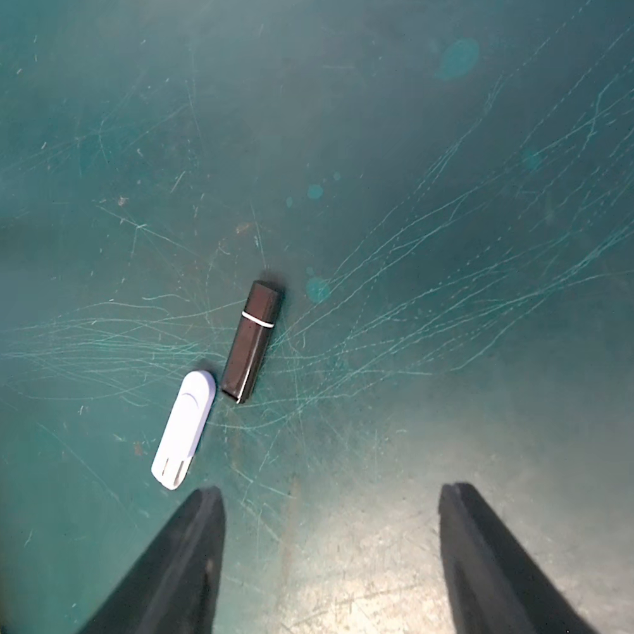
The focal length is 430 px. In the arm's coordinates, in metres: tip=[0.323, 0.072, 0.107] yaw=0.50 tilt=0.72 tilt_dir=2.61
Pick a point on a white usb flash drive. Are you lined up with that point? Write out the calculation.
White usb flash drive: at (192, 404)
Going straight down, the gripper lands at: (416, 435)
Offset right in the image ≈ -0.117 m
Offset up in the image ≈ 0.006 m
Image right, in the arm's axes = (cos(yaw), sin(yaw)) = (cos(0.50), sin(0.50)) = (0.878, 0.479)
Image up, in the arm's axes = (-sin(yaw), cos(yaw)) = (-0.479, 0.878)
Move = offset right * image right + offset up * image up = -0.117 * (0.878, 0.479) + 0.006 * (-0.479, 0.878) = (-0.106, -0.051) m
New position = tip + move = (0.323, 0.072) + (-0.106, -0.051) = (0.217, 0.021) m
Distance to move = sqrt((-0.106)^2 + (-0.051)^2) = 0.118 m
Lined up (within 0.02 m)? 0.118 >= 0.02, so no
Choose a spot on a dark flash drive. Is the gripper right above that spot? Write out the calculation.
Dark flash drive: at (260, 312)
Going straight down, the gripper lands at: (416, 435)
Offset right in the image ≈ -0.075 m
Offset up in the image ≈ 0.050 m
Image right, in the arm's axes = (cos(yaw), sin(yaw)) = (cos(0.50), sin(0.50)) = (0.878, 0.479)
Image up, in the arm's axes = (-sin(yaw), cos(yaw)) = (-0.479, 0.878)
Move = offset right * image right + offset up * image up = -0.075 * (0.878, 0.479) + 0.050 * (-0.479, 0.878) = (-0.090, 0.008) m
New position = tip + move = (0.323, 0.072) + (-0.090, 0.008) = (0.233, 0.080) m
Distance to move = sqrt((-0.090)^2 + 0.008^2) = 0.090 m
Lined up (within 0.02 m)? 0.090 >= 0.02, so no
